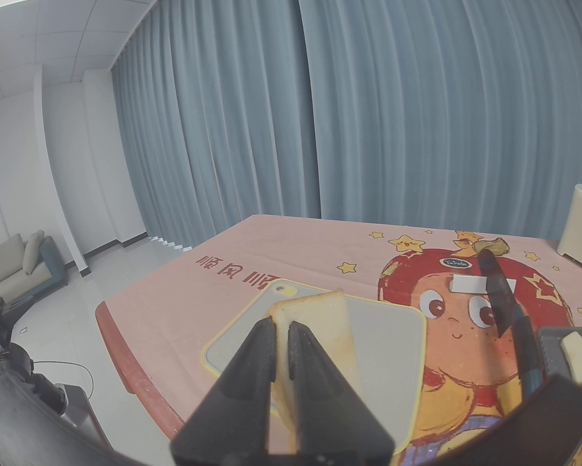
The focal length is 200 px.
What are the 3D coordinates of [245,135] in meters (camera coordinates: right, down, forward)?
(-0.294, -0.630, 1.186)

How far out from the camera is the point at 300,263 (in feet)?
1.351

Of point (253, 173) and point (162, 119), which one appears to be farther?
point (162, 119)

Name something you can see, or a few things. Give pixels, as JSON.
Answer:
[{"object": "small dark dish", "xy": [555, 358]}, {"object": "black-handled knife", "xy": [501, 295]}]

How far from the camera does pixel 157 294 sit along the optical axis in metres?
0.352

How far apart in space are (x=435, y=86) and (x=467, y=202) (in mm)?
545

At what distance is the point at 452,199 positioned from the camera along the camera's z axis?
0.773 meters

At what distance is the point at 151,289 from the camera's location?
370mm

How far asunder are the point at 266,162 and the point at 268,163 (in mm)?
21

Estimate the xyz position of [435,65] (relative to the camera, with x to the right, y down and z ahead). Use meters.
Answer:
(0.629, -0.702, 0.559)

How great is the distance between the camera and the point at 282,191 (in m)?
1.213

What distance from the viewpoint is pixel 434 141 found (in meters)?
0.716

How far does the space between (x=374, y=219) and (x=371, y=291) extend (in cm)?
81.5

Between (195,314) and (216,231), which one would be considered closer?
(195,314)

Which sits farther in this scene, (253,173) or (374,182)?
(253,173)

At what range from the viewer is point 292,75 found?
850 mm

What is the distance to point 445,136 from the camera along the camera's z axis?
2.231 feet

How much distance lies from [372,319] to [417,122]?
34.82 inches
